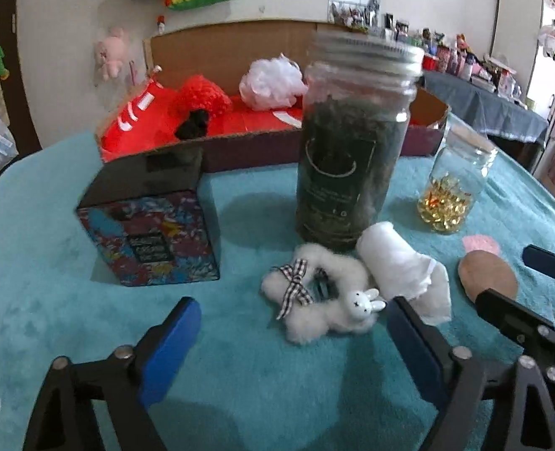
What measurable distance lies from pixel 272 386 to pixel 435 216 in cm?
16.6

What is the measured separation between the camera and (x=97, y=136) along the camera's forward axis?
6.81 inches

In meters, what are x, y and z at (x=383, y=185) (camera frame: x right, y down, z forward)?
(0.058, -0.022, 0.132)

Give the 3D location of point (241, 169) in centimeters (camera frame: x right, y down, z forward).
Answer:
(-3.4, -5.2, 23.4)

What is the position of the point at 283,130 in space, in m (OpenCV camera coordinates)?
(0.005, -0.078, 0.203)

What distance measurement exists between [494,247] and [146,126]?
1.265ft

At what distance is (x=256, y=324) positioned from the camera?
12.8 cm

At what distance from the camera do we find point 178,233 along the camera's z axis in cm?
11.8

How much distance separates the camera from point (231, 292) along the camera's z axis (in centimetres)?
14.2

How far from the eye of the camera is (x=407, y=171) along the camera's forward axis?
9.35 inches

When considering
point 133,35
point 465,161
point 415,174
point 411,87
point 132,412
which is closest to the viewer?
point 132,412

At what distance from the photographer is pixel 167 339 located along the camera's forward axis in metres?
0.079

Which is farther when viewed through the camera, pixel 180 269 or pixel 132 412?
pixel 180 269

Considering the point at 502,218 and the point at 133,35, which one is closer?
the point at 502,218

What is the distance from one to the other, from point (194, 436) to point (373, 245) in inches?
5.41

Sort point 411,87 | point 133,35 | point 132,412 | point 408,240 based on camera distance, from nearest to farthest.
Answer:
point 132,412, point 411,87, point 408,240, point 133,35

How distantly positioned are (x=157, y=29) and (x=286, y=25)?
38.83 inches

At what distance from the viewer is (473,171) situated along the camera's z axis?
0.135m

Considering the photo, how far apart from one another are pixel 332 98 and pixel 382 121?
25 mm

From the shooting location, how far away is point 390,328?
3.95 inches

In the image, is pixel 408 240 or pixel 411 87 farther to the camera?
pixel 408 240

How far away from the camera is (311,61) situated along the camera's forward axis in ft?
0.342

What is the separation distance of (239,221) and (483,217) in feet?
0.732
